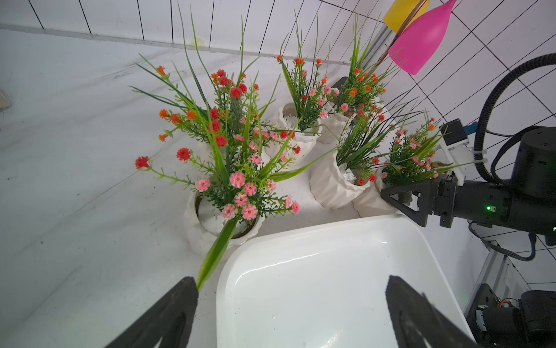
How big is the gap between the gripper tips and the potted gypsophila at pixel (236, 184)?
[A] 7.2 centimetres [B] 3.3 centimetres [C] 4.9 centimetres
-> A
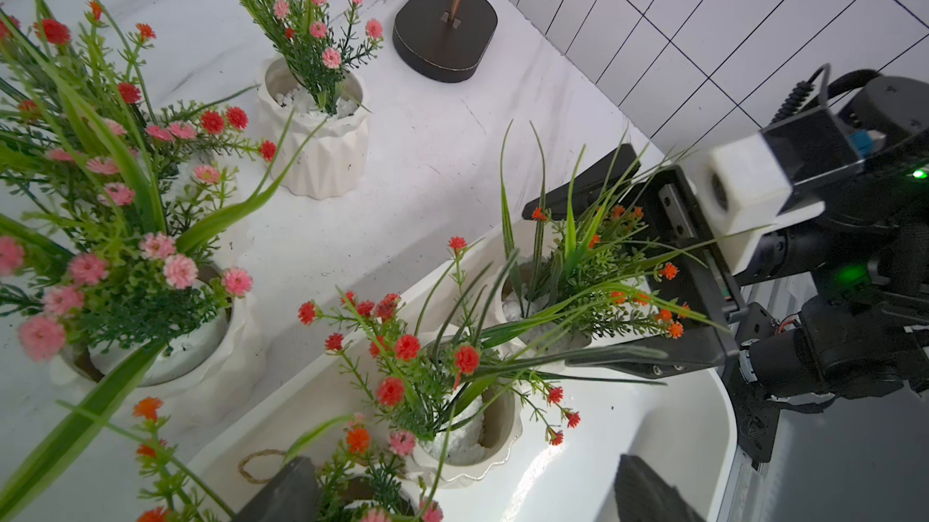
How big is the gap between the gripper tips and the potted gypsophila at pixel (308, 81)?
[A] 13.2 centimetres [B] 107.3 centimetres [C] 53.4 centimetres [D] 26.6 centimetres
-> D
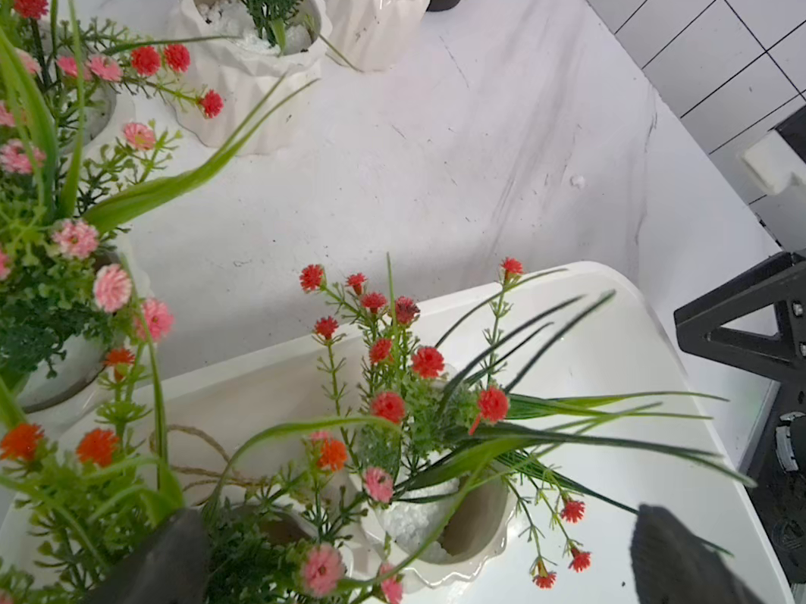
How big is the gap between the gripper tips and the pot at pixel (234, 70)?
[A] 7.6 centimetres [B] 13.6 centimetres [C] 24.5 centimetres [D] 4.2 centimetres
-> C
